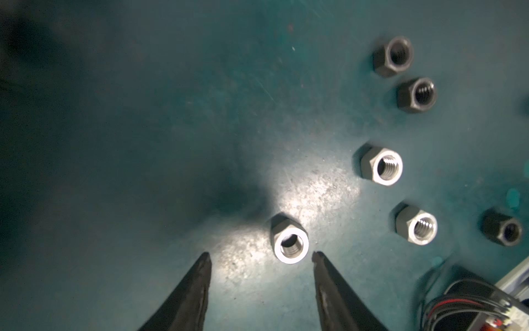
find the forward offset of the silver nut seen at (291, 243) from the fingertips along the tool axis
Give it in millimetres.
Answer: 32 millimetres
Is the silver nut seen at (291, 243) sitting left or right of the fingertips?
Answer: right
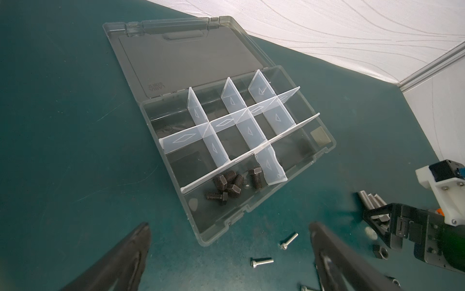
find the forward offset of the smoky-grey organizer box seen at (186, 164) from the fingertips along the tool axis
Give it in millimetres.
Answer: 154 millimetres
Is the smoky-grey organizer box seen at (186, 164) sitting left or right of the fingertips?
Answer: left
